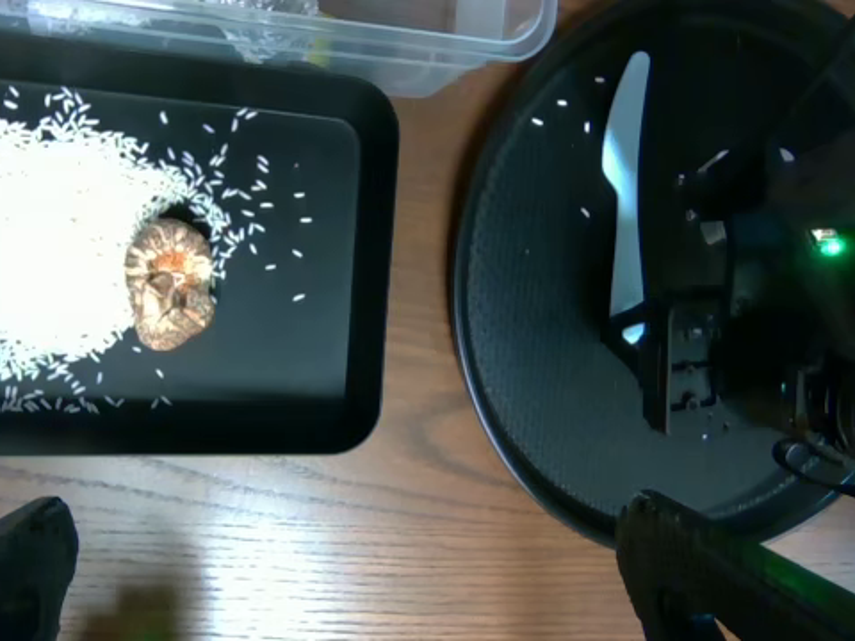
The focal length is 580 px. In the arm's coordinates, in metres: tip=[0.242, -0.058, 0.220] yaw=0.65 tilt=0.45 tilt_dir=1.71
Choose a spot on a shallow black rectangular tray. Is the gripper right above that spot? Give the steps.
Shallow black rectangular tray: at (275, 380)
Going straight down, the gripper lands at: (250, 353)
Offset right in the image: about 0.014 m
Offset up in the image: about -0.016 m
Image right, in the arm's axes = (cos(yaw), sin(yaw)) = (cos(0.65), sin(0.65)) = (0.796, 0.605)
Image up, in the arm's axes = (-sin(yaw), cos(yaw)) = (-0.605, 0.796)
Move = offset right * image right + offset up * image up = 0.014 * (0.796, 0.605) + (-0.016) * (-0.605, 0.796) = (0.021, -0.004) m
New position = tip + move = (0.242, -0.058) + (0.021, -0.004) = (0.263, -0.062) m
Distance to move = sqrt(0.021^2 + (-0.004)^2) = 0.021 m
Lined up (within 0.02 m)? 0.021 >= 0.02, so no
